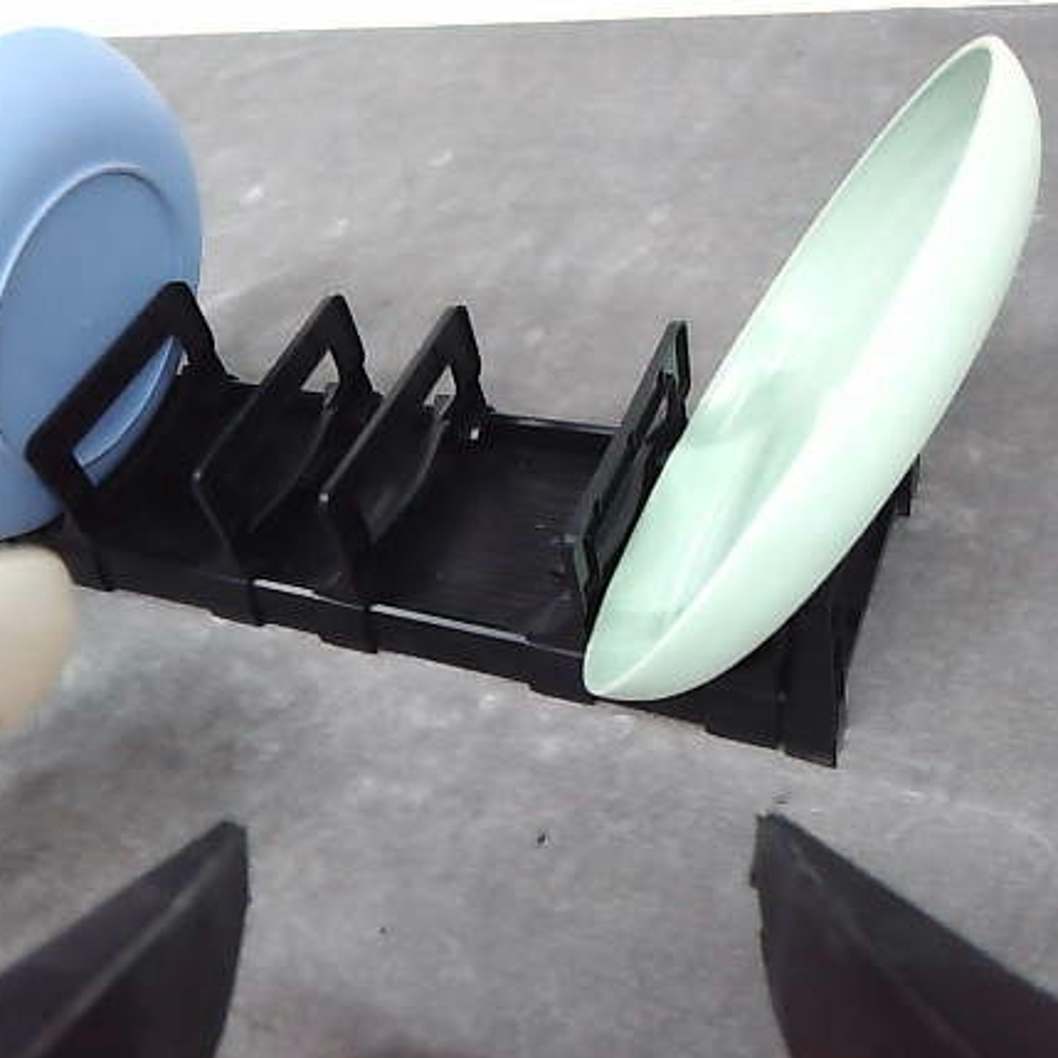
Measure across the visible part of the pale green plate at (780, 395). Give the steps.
True size: about 16.5 cm
Edge pixels: (634, 698), (1027, 83)
Size in pixels = sqrt((1027 - 634)^2 + (698 - 83)^2) = 730 px
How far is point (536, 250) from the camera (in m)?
0.560
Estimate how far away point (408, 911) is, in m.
0.347
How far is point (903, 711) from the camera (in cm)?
35.0
